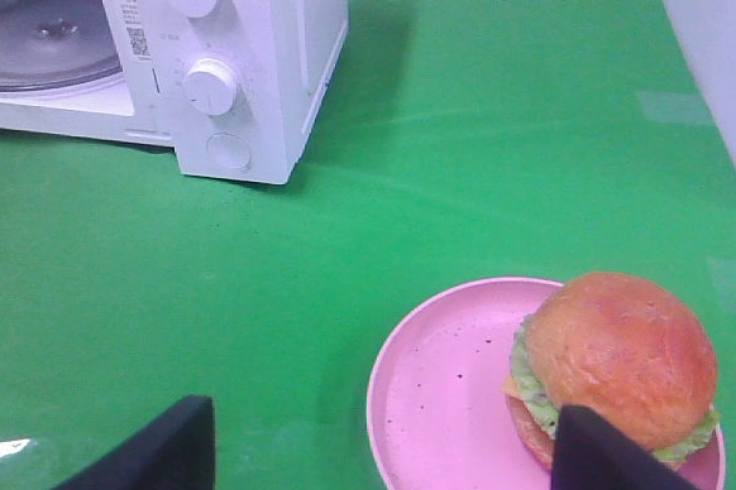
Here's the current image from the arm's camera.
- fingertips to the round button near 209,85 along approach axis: 37 centimetres
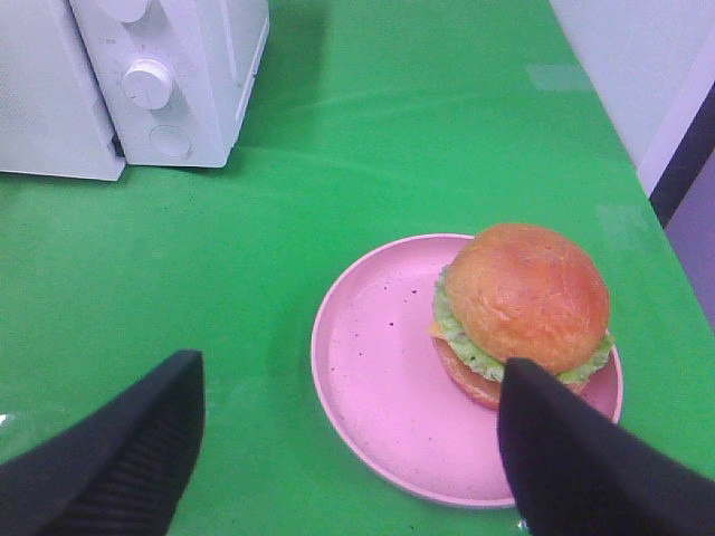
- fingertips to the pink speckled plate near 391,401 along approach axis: 22 centimetres
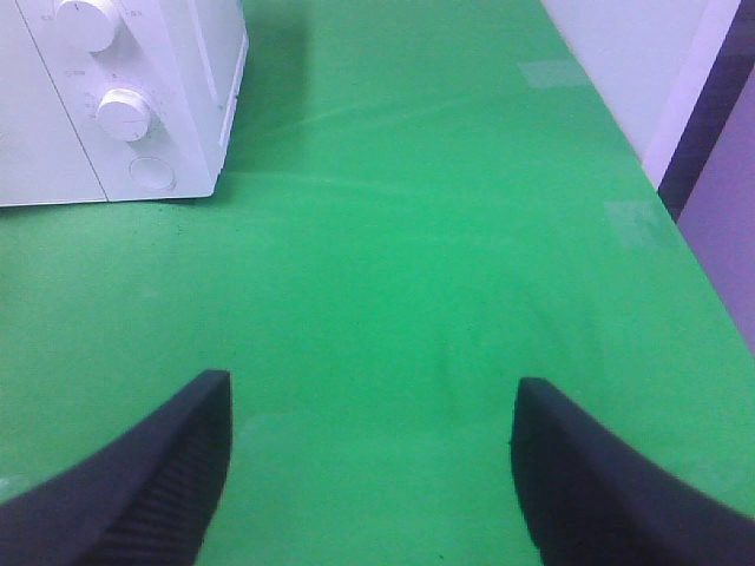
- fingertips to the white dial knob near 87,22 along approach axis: 32 centimetres
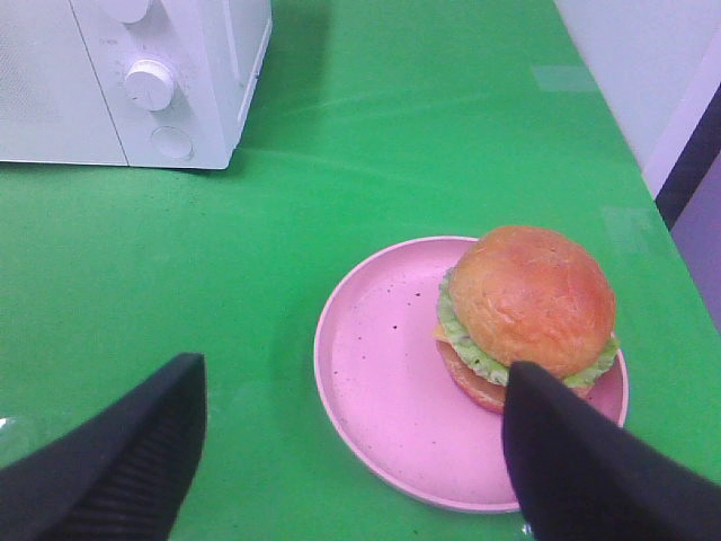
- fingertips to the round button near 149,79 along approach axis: 36 centimetres
